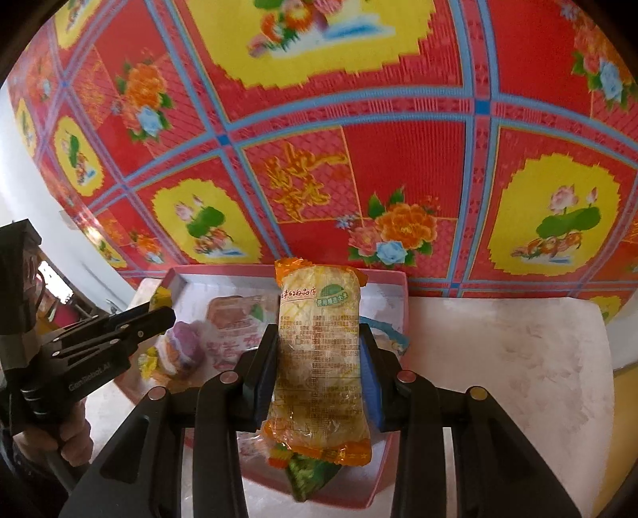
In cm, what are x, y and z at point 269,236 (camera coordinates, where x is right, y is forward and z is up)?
(-4.1, 19.6, 2.5)

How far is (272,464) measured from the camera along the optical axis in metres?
0.101

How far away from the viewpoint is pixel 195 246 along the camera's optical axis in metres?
0.236

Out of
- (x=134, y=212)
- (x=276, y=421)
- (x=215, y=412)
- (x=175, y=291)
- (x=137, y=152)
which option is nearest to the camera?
(x=215, y=412)

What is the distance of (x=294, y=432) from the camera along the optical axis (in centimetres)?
9.2

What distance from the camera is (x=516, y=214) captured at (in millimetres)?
115

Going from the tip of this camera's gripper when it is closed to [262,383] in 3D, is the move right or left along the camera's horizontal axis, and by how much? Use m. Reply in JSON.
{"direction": "left", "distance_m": 0.021}

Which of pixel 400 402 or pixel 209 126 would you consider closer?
pixel 400 402

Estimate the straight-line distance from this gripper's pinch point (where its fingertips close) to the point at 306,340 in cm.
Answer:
2.6

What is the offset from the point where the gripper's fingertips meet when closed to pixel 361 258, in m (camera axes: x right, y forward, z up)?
(0.031, 0.061, 0.043)

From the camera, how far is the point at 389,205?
145mm

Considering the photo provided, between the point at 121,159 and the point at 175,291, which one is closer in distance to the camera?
the point at 121,159

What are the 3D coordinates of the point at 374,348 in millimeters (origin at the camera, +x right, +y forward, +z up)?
(22, 94, -33)

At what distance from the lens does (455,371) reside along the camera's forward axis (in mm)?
149

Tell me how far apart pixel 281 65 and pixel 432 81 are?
0.073 metres

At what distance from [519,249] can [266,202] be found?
0.188 meters

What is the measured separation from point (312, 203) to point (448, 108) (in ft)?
0.342

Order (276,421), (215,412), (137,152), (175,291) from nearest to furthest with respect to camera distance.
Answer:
(215,412), (276,421), (137,152), (175,291)

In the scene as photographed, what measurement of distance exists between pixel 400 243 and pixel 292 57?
0.137 meters

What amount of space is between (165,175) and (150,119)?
5.2 centimetres

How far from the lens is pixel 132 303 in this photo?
12.07 inches

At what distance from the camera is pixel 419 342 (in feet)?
0.573

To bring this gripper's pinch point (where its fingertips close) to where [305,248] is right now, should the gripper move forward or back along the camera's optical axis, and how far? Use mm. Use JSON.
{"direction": "forward", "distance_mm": 68}

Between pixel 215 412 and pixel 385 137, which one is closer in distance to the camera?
pixel 215 412

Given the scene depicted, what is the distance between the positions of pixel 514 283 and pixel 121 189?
0.386m

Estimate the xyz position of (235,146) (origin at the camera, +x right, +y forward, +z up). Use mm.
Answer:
(-53, 135, 76)

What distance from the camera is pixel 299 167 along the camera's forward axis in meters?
0.140
